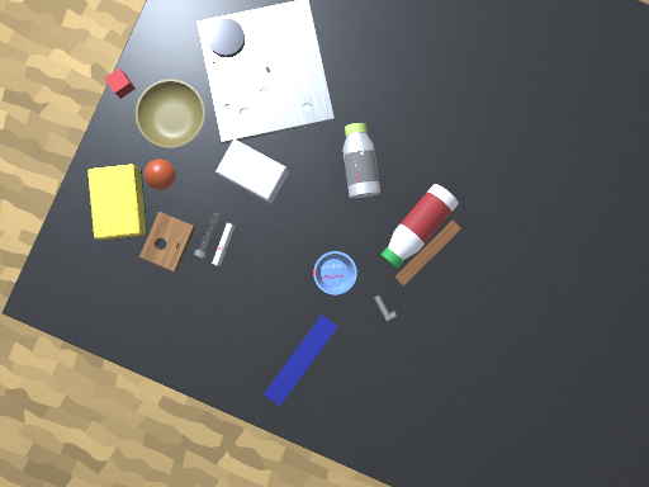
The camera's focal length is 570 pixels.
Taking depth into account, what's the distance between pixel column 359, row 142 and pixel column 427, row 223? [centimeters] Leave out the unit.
14.3
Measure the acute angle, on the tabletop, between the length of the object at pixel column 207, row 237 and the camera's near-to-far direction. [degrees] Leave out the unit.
22
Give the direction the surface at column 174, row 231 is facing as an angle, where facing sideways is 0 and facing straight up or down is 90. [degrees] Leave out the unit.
90
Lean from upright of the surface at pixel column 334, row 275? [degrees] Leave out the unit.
90
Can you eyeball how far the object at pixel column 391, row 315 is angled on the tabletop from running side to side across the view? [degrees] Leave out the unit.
62
